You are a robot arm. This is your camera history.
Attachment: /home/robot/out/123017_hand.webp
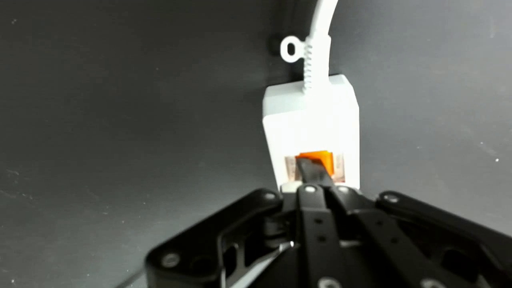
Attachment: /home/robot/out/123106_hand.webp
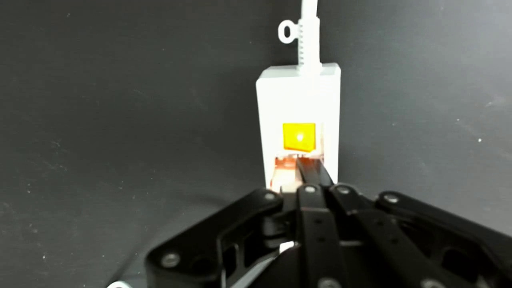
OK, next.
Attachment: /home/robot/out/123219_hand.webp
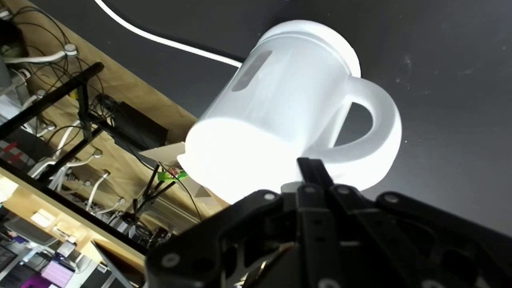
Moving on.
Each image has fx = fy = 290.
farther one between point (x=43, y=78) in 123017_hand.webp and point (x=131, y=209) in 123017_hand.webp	Point (x=131, y=209) in 123017_hand.webp.
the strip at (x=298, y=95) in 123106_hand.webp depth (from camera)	18cm.
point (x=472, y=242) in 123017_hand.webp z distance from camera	10cm.
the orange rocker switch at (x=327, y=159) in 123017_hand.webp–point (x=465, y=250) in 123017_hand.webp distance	8cm.
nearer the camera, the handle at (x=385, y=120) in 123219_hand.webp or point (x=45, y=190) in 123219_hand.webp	The handle at (x=385, y=120) in 123219_hand.webp.
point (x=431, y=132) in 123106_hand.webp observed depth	21cm.
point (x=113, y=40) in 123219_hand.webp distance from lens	47cm.
